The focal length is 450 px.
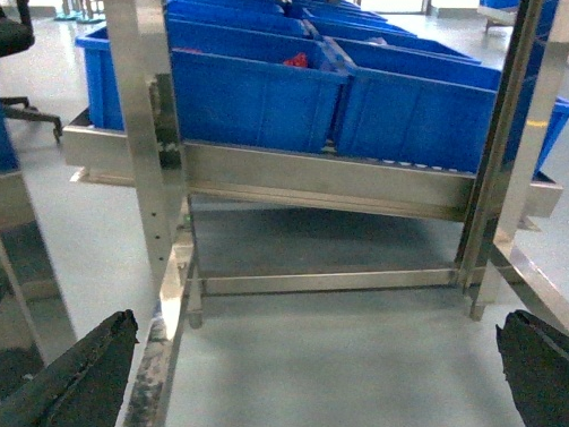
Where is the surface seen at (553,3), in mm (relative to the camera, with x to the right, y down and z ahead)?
(383, -298, 655)

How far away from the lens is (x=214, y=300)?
97.3 centimetres

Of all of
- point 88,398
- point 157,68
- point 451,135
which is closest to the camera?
point 88,398

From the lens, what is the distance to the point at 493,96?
2.839 feet

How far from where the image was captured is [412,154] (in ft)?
3.064

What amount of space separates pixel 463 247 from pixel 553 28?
1.454 feet

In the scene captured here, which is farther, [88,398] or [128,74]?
[128,74]

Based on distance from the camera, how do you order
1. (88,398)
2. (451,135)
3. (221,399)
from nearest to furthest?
(88,398)
(221,399)
(451,135)

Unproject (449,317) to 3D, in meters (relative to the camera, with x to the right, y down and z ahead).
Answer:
(0.344, 0.218, 0.947)

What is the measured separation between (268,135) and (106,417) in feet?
2.675

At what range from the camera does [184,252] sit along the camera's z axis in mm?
771

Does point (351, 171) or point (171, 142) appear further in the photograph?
point (351, 171)

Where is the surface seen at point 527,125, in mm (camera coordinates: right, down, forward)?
(386, -140, 729)

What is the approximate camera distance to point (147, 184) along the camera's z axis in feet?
2.582

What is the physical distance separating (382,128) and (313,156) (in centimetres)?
15.1

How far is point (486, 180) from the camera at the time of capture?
2.779 ft

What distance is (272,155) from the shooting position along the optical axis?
2.789 ft

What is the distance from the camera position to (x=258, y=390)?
0.777m

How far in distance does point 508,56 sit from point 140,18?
1.939 feet

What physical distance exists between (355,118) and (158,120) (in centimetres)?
38.5

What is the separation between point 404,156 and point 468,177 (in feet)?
0.434

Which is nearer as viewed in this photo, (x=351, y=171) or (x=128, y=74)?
(x=128, y=74)

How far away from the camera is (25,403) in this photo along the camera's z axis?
71mm
